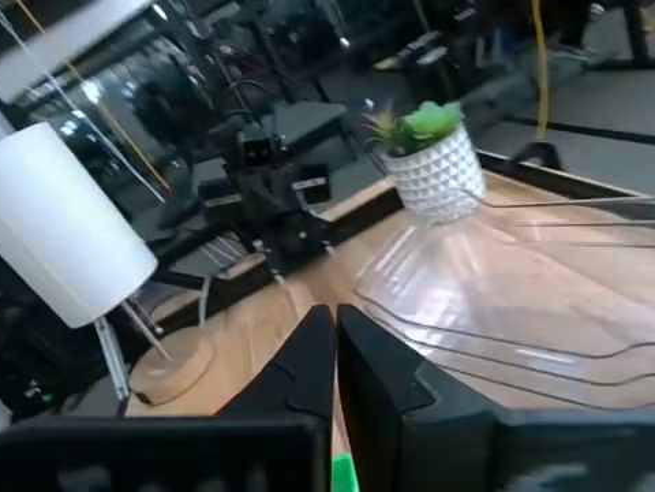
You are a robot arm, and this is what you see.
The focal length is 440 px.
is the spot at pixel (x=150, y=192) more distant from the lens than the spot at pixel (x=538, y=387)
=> Yep.
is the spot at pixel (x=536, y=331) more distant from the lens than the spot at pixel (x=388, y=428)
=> Yep.
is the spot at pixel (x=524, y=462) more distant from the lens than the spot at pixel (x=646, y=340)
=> Nope.
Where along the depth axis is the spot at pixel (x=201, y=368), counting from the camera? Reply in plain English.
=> Somewhere near 68.9 cm.
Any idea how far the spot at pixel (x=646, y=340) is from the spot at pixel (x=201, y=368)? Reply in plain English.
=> Approximately 56.6 cm.
